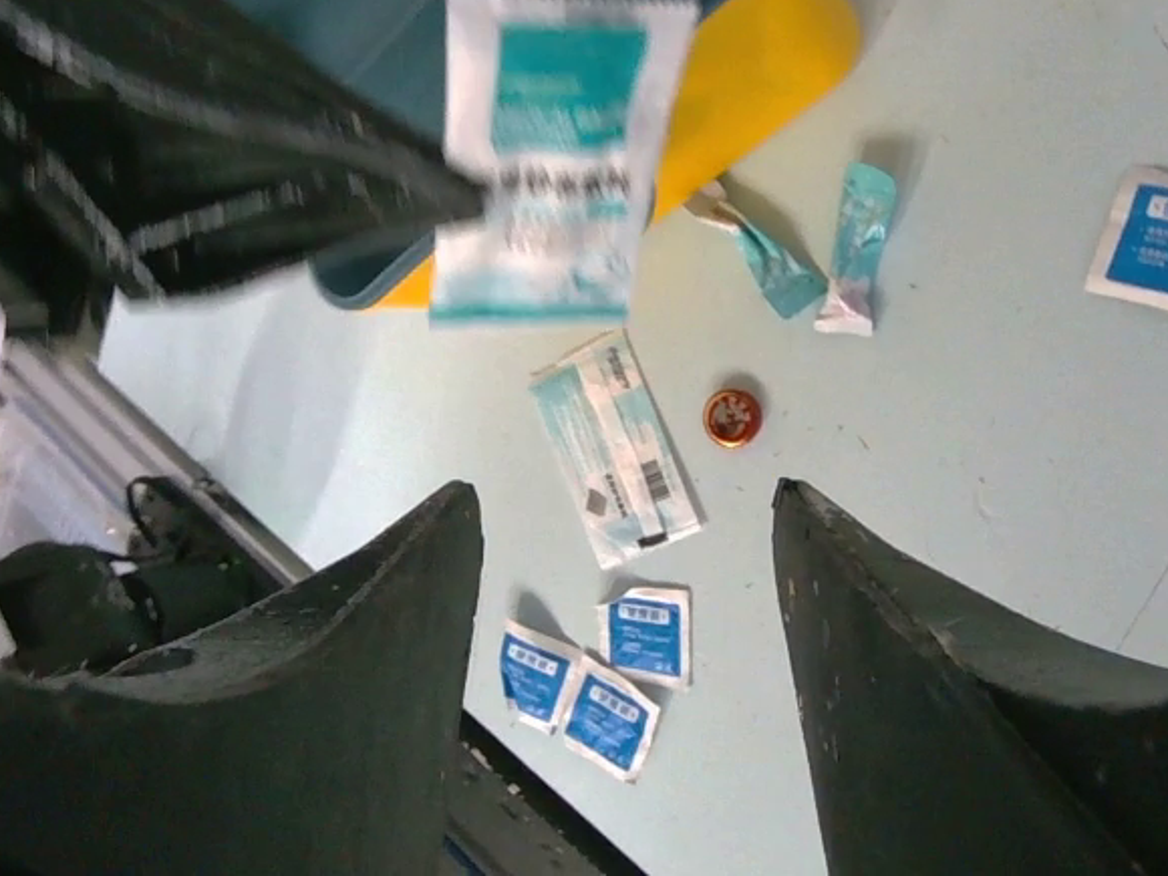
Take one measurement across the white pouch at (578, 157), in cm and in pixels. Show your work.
Actual size ≈ 5.4 cm
Edges: (445, 151), (656, 162)
Size in pixels = √((656 - 445)² + (162 - 151)²) = 211 px
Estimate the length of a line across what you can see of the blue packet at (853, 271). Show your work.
Actual size ≈ 6.7 cm
Edges: (842, 333), (872, 169)
Size in pixels = √((872 - 842)² + (333 - 169)²) = 167 px
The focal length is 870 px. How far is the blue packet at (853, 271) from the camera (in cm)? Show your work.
Depth = focal length · actual size / size in pixels = 870 · 6.7 / 167 = 34.9 cm
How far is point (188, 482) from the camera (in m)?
0.576
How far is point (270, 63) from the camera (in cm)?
18.4
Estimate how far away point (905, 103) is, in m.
0.352
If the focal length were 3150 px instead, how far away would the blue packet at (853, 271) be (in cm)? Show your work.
Depth = focal length · actual size / size in pixels = 3150 · 6.7 / 167 = 126.4 cm
